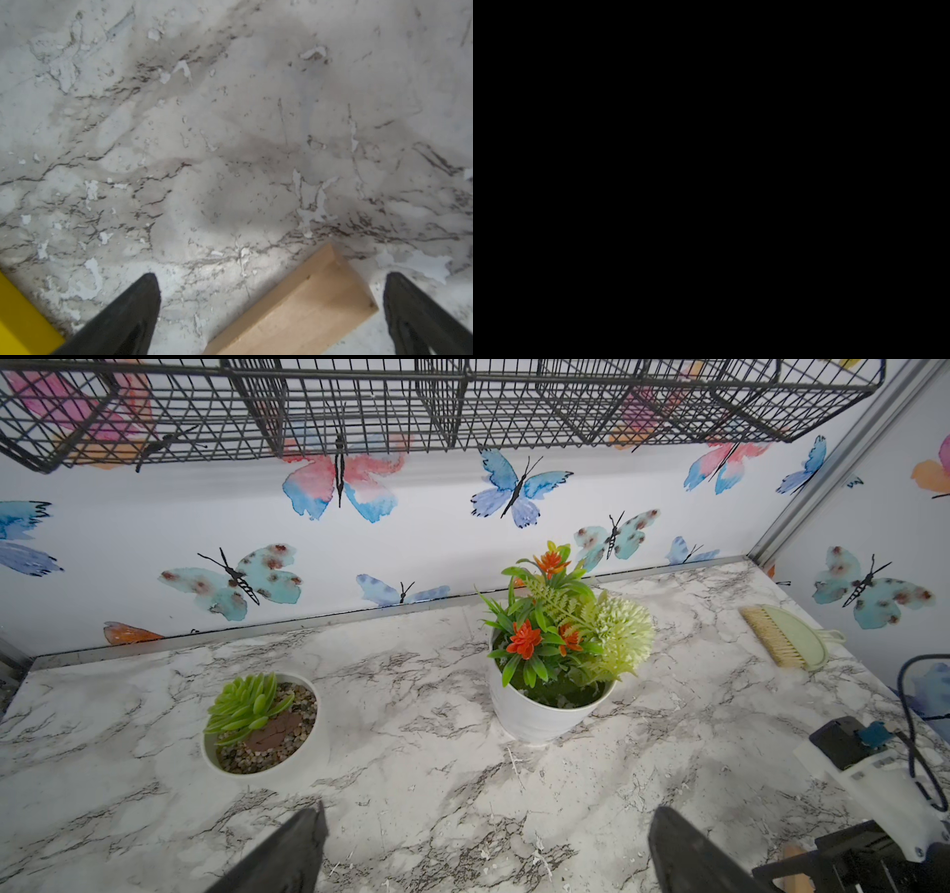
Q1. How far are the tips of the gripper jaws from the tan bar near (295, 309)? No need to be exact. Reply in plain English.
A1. Straight-line range from the fingertips to the tan bar near (295, 309): 2 cm.

